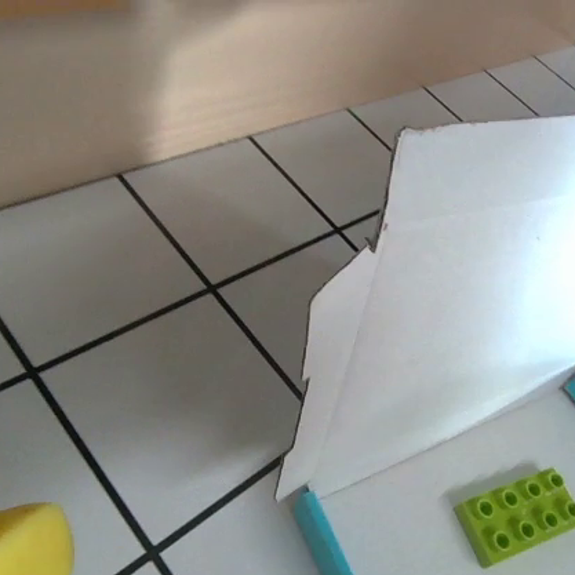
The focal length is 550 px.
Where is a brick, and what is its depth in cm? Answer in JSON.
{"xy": [520, 515], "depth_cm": 27.4}
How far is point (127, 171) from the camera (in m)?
0.334
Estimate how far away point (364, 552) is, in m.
0.250
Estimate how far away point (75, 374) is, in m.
0.255
